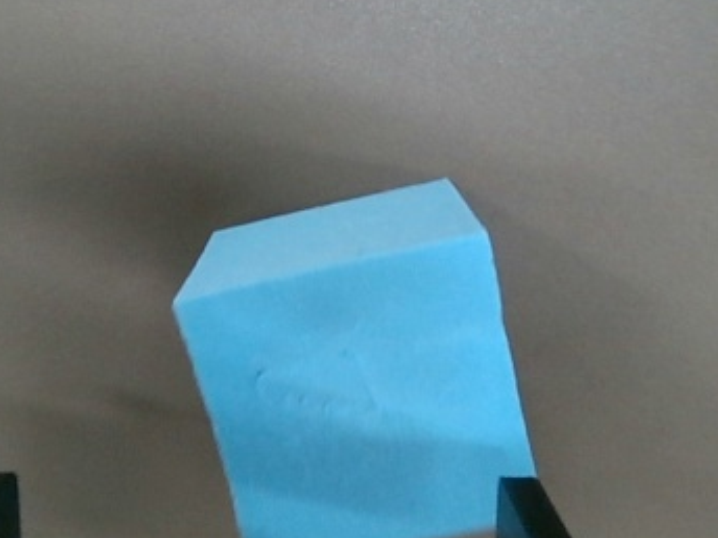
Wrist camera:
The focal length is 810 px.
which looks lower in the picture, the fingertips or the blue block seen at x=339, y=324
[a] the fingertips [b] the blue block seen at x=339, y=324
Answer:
[a]
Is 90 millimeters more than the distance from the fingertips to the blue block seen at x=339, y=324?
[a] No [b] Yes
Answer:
[b]
